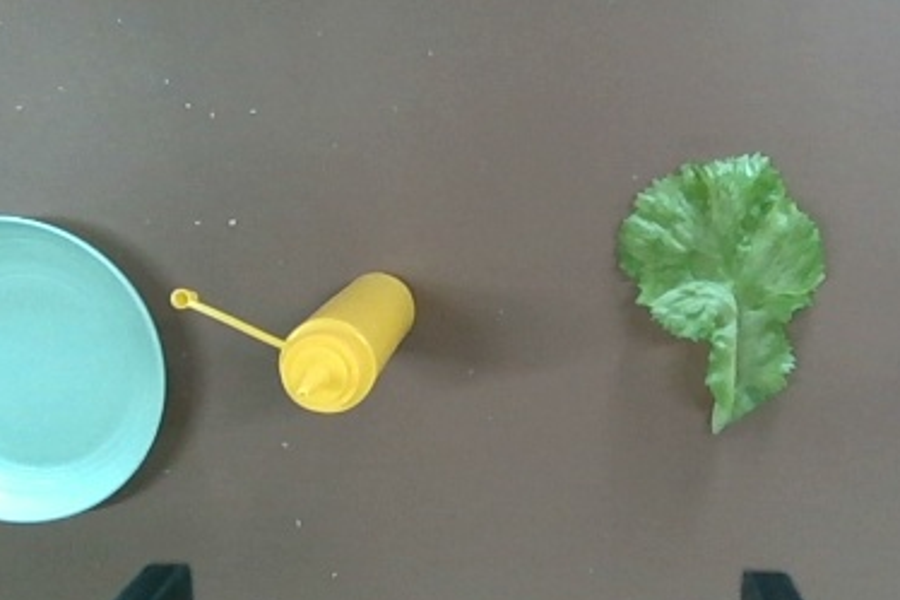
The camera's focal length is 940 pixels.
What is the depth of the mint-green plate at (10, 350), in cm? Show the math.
Physical size ≈ 19.6 cm
Edges: (12, 218), (12, 519)
Size in the image = 519 - 218 = 301 px
Distance = focal length · physical size / size in the image = 940 · 19.6 / 301 = 61.2 cm
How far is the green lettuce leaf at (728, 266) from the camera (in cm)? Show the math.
Physical size ≈ 14.3 cm
Edges: (674, 173), (791, 373)
Size in the image = √((791 - 674)² + (373 - 173)²) = 232 px
Distance = focal length · physical size / size in the image = 940 · 14.3 / 232 = 57.9 cm
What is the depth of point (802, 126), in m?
0.57
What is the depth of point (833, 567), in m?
0.60
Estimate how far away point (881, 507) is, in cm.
59.8
